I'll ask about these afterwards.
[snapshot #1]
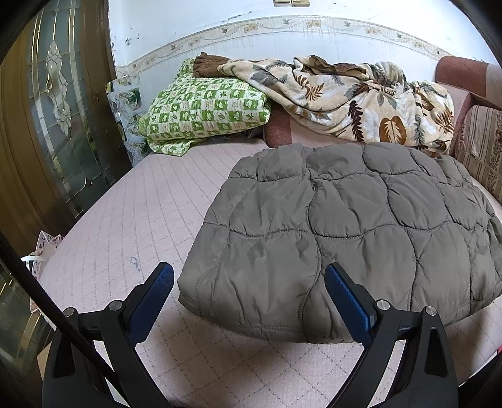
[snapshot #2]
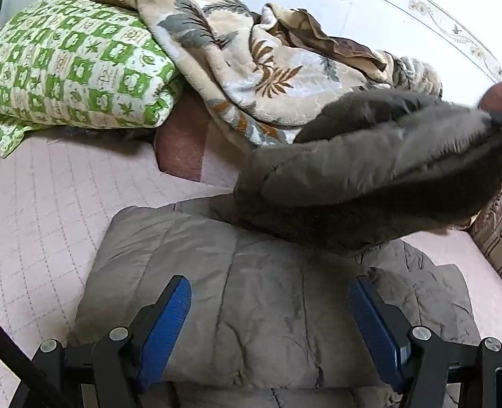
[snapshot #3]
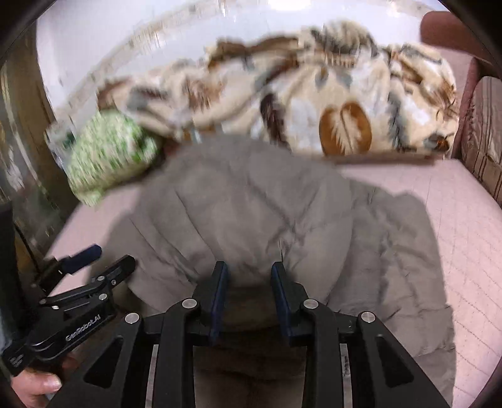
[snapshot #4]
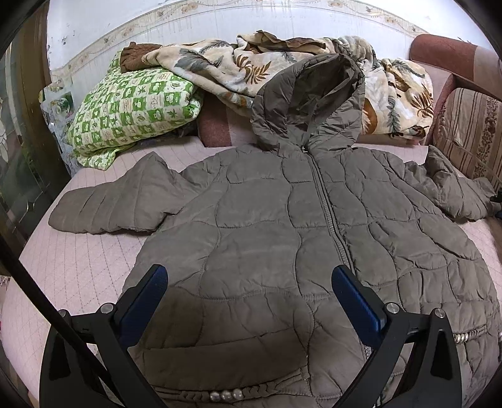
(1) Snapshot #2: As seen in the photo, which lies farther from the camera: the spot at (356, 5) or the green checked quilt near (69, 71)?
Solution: The spot at (356, 5).
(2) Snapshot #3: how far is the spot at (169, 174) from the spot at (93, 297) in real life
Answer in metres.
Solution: 0.142 m.
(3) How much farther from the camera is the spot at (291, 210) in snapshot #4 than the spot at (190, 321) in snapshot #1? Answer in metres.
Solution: 0.068 m.
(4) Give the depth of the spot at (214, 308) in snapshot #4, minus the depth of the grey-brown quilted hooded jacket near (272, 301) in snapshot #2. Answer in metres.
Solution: -0.048 m.
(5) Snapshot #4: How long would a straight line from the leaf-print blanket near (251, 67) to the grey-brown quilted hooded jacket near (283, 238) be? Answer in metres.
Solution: 0.455 m.
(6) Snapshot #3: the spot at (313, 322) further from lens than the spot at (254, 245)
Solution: No.
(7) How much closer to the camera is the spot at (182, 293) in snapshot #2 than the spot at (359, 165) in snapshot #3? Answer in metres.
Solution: 0.248 m.
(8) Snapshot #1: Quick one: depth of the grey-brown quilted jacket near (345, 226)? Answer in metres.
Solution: 0.171 m.
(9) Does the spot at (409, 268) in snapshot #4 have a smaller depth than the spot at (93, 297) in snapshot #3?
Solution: No.
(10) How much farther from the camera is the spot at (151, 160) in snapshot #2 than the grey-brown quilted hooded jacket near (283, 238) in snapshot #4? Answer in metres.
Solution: 0.256 m.
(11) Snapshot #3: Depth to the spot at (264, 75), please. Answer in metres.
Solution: 0.330 m.
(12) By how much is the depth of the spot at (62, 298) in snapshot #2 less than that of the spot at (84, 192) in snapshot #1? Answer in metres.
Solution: 0.499 m.
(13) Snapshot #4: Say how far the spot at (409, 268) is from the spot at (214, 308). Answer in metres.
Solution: 0.219 m.
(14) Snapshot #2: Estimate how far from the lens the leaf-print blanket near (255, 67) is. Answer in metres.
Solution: 0.381 m.
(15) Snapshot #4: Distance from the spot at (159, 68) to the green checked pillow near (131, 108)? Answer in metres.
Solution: 0.156 m.
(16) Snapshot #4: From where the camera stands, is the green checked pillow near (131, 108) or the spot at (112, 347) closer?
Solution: The spot at (112, 347).
